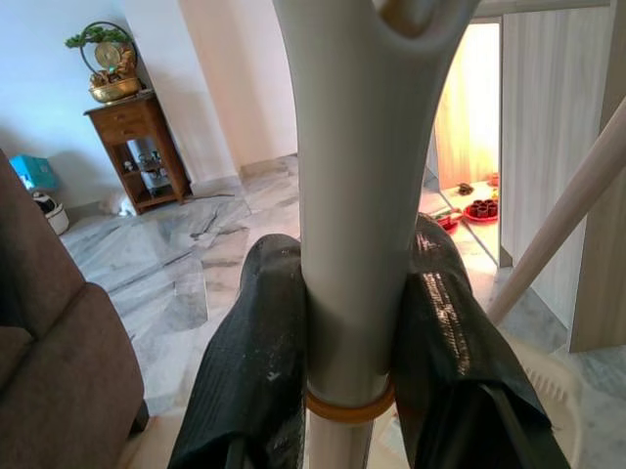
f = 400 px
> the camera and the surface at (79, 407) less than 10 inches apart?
No
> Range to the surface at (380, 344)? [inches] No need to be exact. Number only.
3
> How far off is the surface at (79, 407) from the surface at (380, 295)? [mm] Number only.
937
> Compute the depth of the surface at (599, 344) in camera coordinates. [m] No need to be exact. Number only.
0.94
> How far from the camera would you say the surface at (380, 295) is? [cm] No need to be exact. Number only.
7
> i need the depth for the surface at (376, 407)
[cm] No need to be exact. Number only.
9
